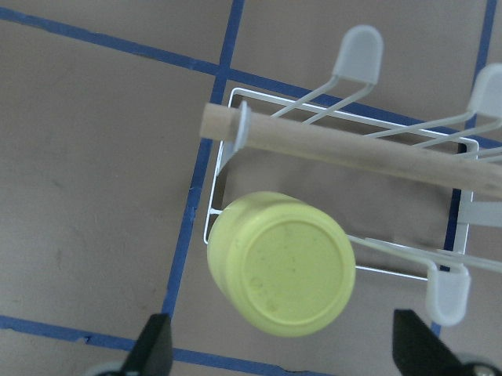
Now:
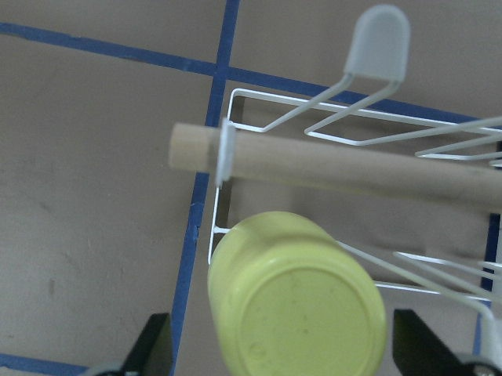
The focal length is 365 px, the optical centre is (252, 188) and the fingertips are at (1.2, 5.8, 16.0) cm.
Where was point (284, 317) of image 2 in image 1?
[277, 258]
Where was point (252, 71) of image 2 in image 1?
[250, 74]
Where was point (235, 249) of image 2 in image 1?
[238, 212]
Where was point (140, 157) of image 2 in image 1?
[147, 144]
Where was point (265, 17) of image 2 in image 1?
[263, 27]
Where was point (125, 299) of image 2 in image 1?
[125, 270]
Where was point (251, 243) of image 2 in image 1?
[251, 206]
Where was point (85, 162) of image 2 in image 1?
[96, 145]
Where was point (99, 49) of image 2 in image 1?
[114, 45]
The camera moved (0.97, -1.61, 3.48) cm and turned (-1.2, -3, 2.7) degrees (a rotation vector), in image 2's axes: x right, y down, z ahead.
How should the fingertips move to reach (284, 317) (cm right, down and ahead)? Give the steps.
Match in image 1: (277, 258)
Lens distortion: small
With the camera's turn undone = (277, 258) rotated by (1.2, 3, -2.7) degrees = (299, 249)
Shift in y = 249 - 317 = -68 px
Pixels from centre = 249 - 188 = 61 px
Depth = (focal length * move down - pixels from centre * move ahead) / shift = (365 * (-1.61) - 61 * 3.48) / (-68) = (-587.65 - 212.28) / (-68) = -799.93 / (-68) = 11.8 cm
Right of the camera = (x - centre x) * depth / focal length = (284 - 252) * 11.8 / 365 = 1.0 cm
Down from the camera = (y - centre y) * depth / focal length = (317 - 188) * 11.8 / 365 = 4.2 cm
From the fingertips = (right, down, depth) - fingertips = (1.0, 4.2, 11.8) - (1.2, 5.8, 16.0) = (-0.2, -1.6, -4.2) cm
Is that point where the fingertips would close? no
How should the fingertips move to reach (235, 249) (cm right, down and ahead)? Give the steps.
Match in image 1: (238, 212)
Lens distortion: small
With the camera's turn undone = (238, 212) rotated by (1.2, 3, -2.7) degrees = (258, 205)
Shift in y = 205 - 249 = -44 px
Pixels from centre = 205 - 188 = 17 px
Depth = (focal length * move down - pixels from centre * move ahead) / shift = (365 * (-1.61) - 17 * 3.48) / (-44) = (-587.65 - 59.16) / (-44) = -646.81 / (-44) = 14.7 cm
Right of the camera = (x - centre x) * depth / focal length = (235 - 252) * 14.7 / 365 = -0.7 cm
Down from the camera = (y - centre y) * depth / focal length = (249 - 188) * 14.7 / 365 = 2.5 cm
From the fingertips = (right, down, depth) - fingertips = (-0.7, 2.5, 14.7) - (1.2, 5.8, 16.0) = (-1.9, -3.3, -1.3) cm
Is that point where the fingertips would close? no
